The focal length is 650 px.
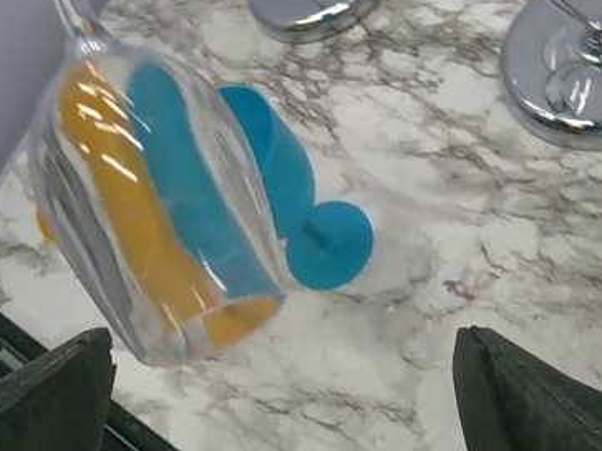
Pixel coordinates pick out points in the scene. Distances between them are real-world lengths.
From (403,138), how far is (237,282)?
0.36m

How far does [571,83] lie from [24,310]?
531 mm

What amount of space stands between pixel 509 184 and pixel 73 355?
0.40 meters

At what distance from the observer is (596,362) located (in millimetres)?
405

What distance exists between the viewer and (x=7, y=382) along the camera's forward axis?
111 millimetres

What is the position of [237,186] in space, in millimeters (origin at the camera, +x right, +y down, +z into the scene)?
(-19, -12, 200)

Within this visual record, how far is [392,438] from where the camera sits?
442 millimetres

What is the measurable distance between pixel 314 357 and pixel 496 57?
0.28 metres

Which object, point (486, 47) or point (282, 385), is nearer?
point (282, 385)

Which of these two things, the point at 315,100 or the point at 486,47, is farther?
the point at 315,100

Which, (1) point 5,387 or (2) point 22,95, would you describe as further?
(2) point 22,95

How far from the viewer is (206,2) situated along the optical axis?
69.1 cm

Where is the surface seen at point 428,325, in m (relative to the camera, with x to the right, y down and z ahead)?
(0.091, 0.072, 0.460)

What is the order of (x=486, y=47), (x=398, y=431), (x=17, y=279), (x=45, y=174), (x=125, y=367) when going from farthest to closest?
(x=17, y=279), (x=125, y=367), (x=486, y=47), (x=398, y=431), (x=45, y=174)

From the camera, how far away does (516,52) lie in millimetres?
493

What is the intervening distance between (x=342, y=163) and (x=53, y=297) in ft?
1.02

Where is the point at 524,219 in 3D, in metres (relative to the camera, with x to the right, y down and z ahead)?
(0.159, -0.004, 0.460)

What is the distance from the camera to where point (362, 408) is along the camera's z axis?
459 mm

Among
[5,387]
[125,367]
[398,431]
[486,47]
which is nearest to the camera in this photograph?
[5,387]

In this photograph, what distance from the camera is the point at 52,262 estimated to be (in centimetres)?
64.7

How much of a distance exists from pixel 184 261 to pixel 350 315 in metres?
0.32

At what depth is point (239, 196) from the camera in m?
0.20

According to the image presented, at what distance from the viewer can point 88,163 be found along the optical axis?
0.19 m
